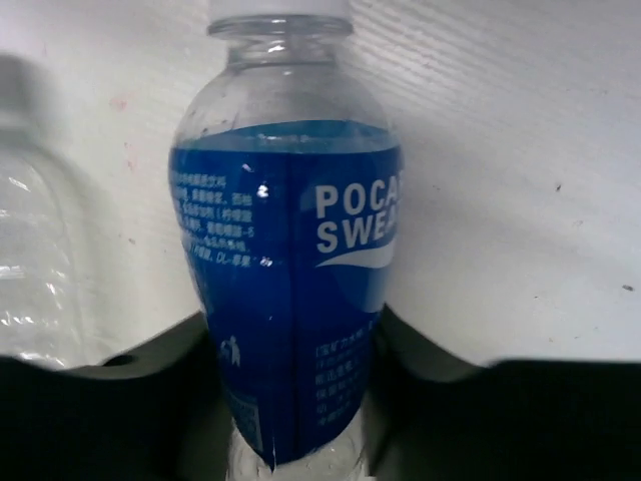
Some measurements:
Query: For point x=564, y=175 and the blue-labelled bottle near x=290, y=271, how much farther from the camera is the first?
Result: 5.7 cm.
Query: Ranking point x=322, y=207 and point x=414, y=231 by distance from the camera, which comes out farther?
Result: Point x=414, y=231.
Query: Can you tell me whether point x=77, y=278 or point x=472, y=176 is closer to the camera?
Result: Point x=472, y=176.
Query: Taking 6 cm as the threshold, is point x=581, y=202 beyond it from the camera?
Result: Yep.
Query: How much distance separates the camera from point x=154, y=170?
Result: 14.5 cm.
